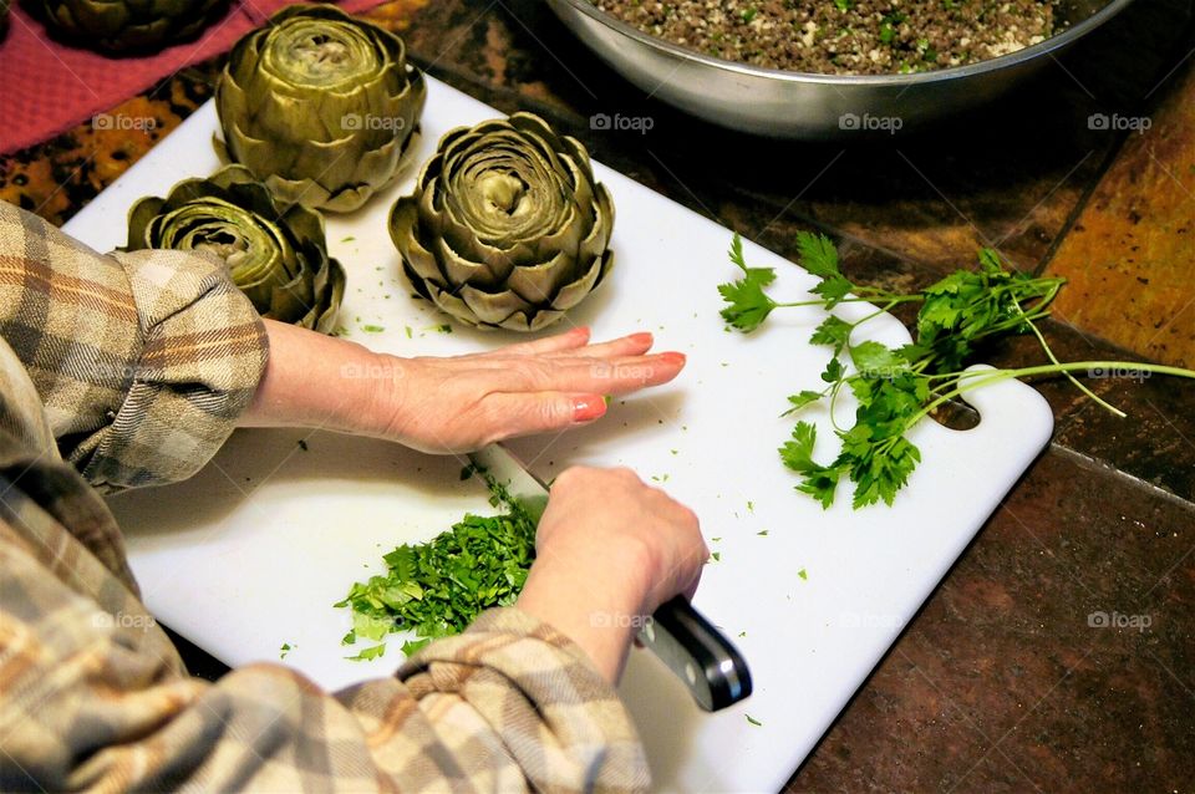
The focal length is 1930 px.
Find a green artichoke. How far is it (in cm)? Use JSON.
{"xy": [504, 225], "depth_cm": 120.1}
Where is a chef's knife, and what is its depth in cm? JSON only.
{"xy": [666, 624], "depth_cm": 101.1}
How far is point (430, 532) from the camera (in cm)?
117.3
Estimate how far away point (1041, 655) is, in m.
1.151
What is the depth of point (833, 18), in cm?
135.0
